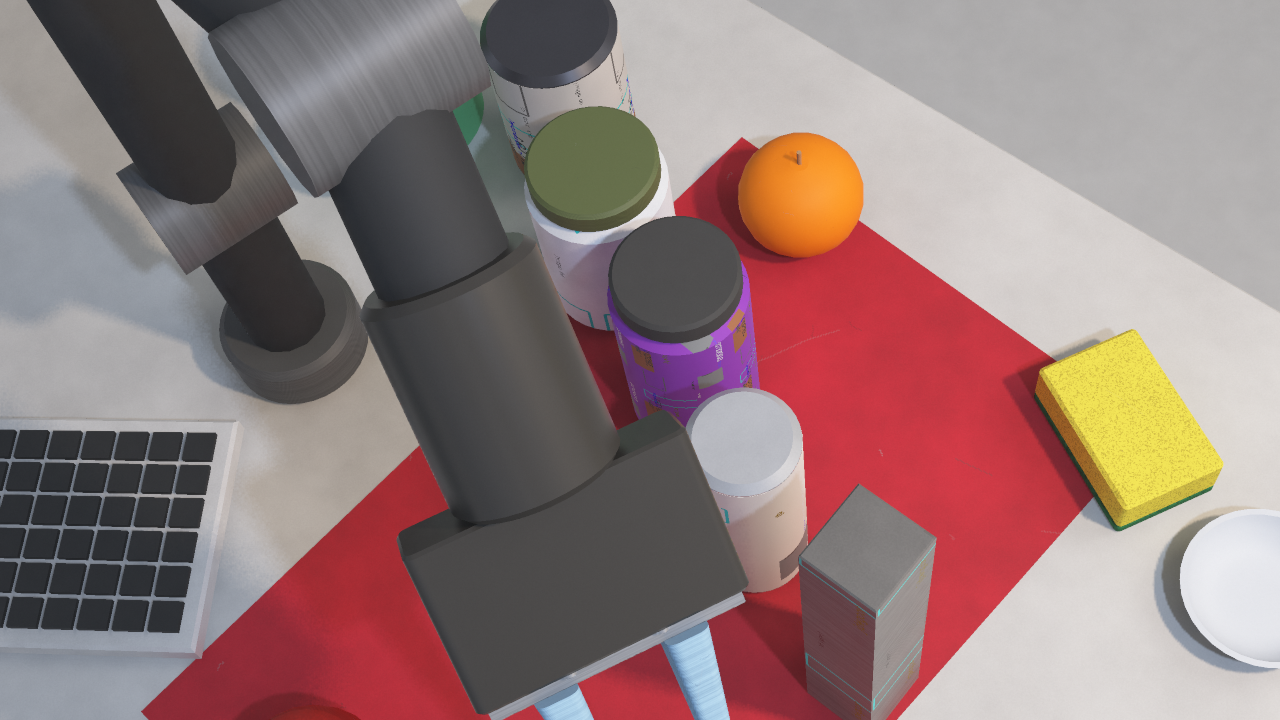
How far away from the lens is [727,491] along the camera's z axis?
743mm

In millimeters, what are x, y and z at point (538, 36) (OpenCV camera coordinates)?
(-53, -170, 896)

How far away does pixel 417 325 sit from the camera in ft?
1.68

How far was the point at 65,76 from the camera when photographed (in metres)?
1.06

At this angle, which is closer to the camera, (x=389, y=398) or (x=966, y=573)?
(x=966, y=573)

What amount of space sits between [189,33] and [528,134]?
0.27m

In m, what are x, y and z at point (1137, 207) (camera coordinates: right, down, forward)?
(0.568, -0.174, 1.942)

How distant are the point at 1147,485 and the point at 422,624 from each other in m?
0.37

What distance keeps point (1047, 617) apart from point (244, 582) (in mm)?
411

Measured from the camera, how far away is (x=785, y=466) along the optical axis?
0.74 meters

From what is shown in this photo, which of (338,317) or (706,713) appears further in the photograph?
(338,317)

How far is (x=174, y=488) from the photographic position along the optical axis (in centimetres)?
90.4

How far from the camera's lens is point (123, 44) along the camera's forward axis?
681 millimetres

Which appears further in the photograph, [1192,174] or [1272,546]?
[1192,174]

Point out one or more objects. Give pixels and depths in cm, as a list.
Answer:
- sponge (1127, 430): 84.2 cm

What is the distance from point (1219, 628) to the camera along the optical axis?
81.9cm

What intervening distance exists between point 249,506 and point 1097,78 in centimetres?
141.0

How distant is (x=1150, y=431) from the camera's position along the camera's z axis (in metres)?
0.84
